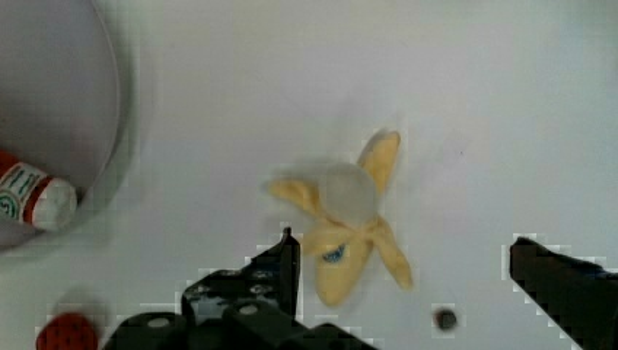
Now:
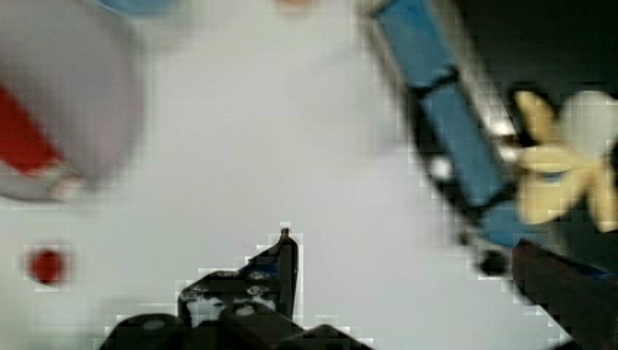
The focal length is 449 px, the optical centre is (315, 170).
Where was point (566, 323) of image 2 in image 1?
on the gripper
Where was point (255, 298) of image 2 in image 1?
on the gripper
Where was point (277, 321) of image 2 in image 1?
on the gripper
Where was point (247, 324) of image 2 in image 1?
on the gripper
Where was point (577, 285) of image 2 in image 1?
on the gripper
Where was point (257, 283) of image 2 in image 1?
on the gripper
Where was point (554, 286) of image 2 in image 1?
on the gripper
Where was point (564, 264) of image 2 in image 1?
on the gripper
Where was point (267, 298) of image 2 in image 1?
on the gripper
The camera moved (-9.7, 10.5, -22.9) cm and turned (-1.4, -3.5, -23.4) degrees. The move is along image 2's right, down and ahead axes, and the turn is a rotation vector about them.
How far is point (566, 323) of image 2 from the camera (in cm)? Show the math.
Match in image 1: it moves with the camera, so can't triangulate
Estimated depth: about 13.5 cm
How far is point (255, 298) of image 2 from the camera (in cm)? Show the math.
Match in image 1: it moves with the camera, so can't triangulate
Estimated depth: about 10.9 cm
